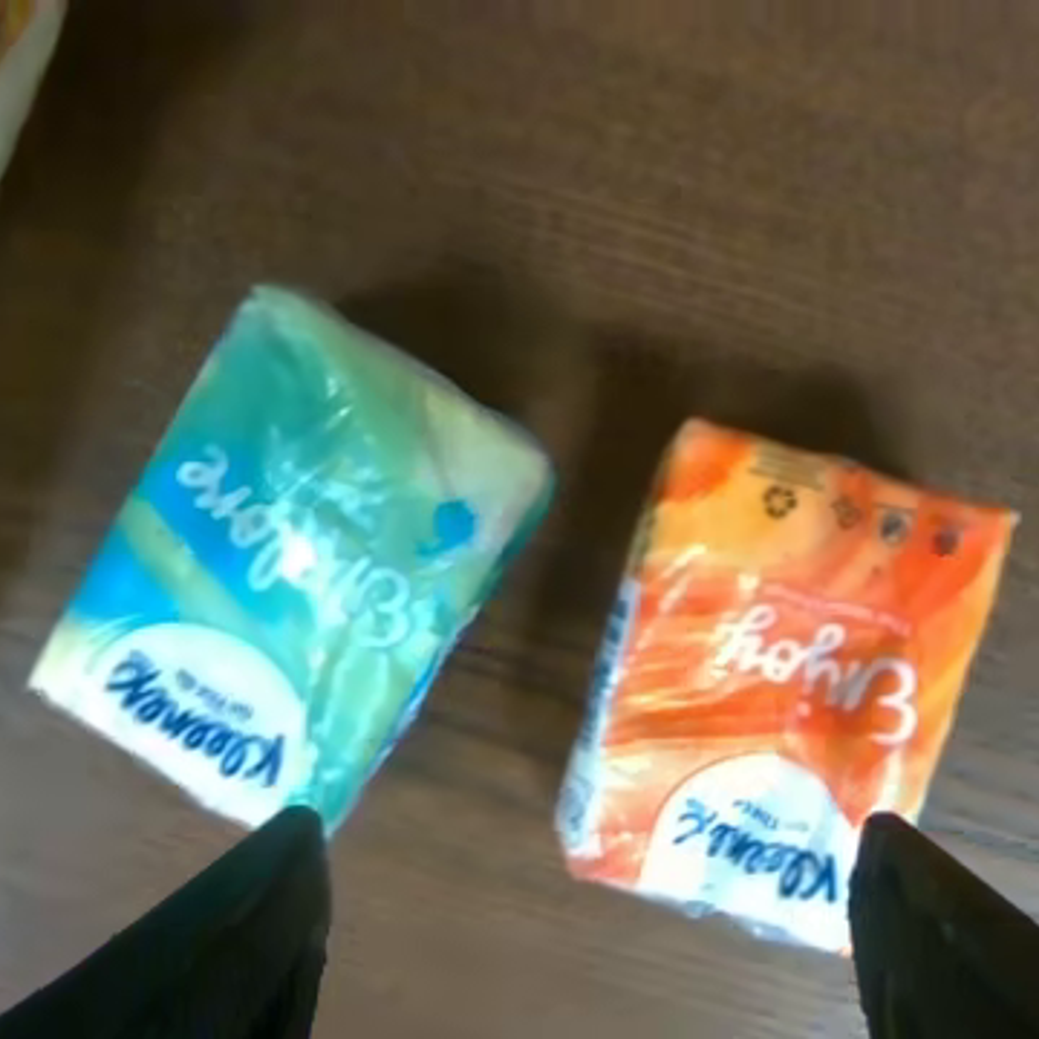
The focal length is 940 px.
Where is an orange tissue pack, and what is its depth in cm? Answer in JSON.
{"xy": [783, 679], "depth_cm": 14.1}
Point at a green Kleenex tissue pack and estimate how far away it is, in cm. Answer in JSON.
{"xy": [292, 619], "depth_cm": 14.2}
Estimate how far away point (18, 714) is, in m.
0.17
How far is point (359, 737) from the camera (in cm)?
14.4
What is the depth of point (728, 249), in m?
0.17
